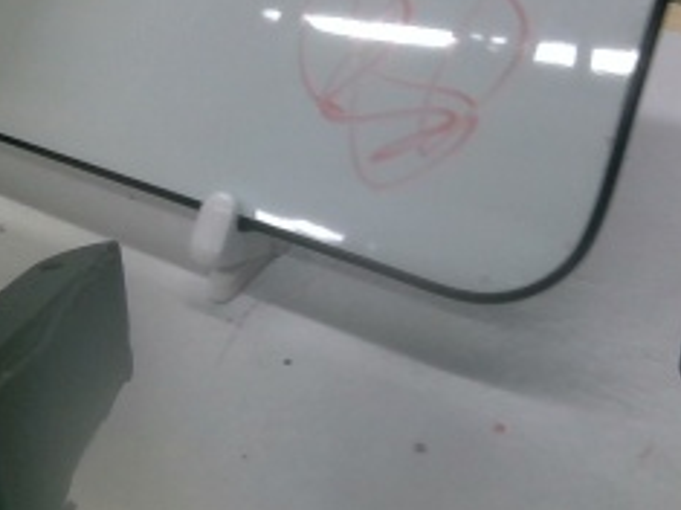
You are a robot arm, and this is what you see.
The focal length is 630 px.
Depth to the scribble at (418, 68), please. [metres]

I'd estimate 0.174 m.

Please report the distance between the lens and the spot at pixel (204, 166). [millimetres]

Somewhere near 201 mm.

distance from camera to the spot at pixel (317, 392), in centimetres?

That's 18.0 cm.

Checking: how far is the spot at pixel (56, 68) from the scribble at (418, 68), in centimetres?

Best guess: 13.8 cm.

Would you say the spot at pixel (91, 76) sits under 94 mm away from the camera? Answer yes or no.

No.

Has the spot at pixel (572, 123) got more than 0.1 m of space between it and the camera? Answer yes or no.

Yes.

